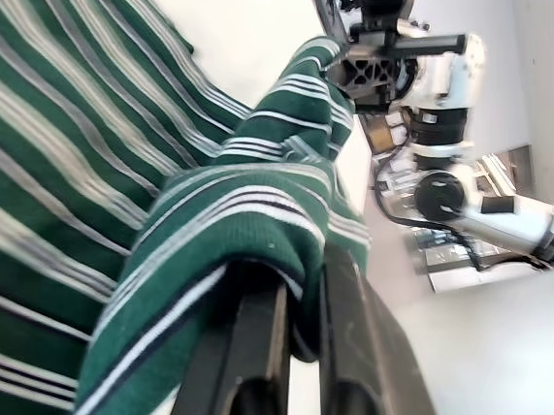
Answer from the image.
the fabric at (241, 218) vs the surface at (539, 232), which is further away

surface at (539, 232)

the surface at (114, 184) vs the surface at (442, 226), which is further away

surface at (442, 226)

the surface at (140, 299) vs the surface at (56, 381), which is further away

surface at (56, 381)

